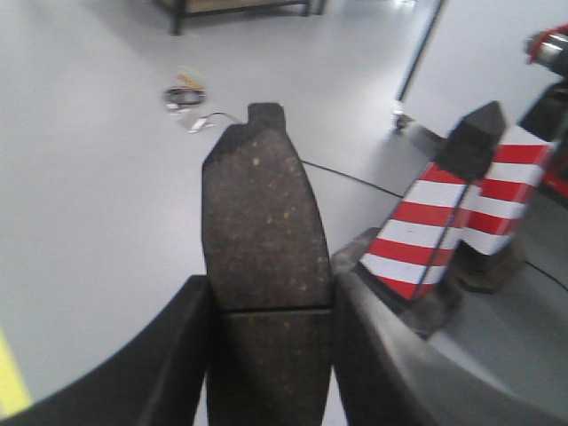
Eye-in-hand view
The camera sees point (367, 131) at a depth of 217.9 cm.
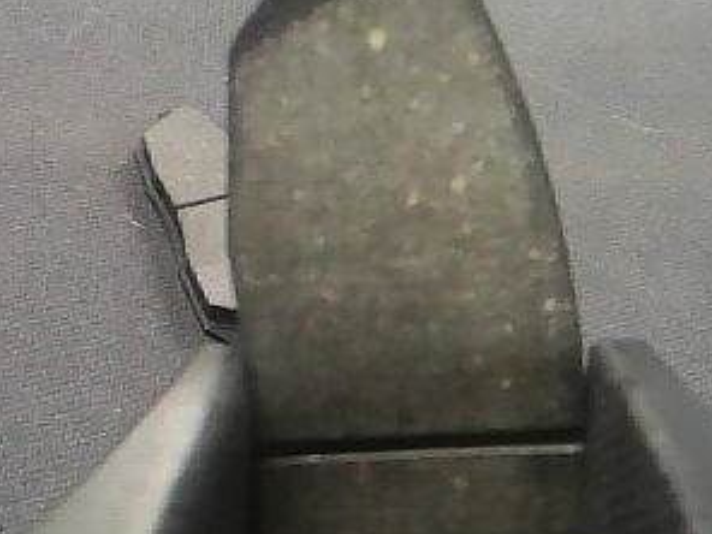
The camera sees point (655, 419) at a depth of 10.4 cm.
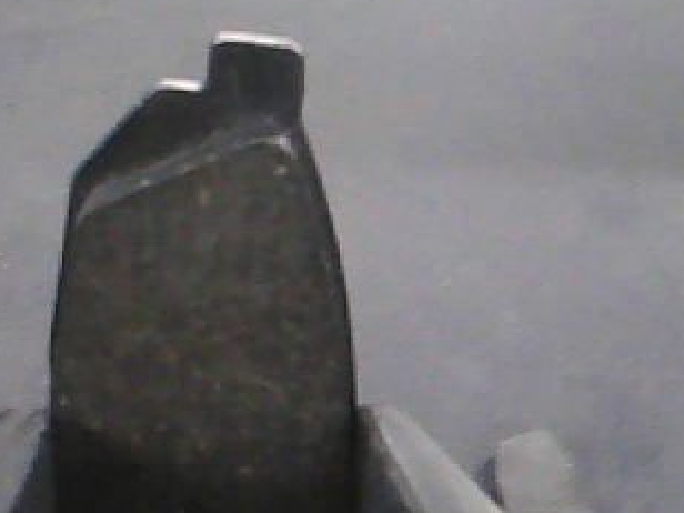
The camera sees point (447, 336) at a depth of 53.1 cm.
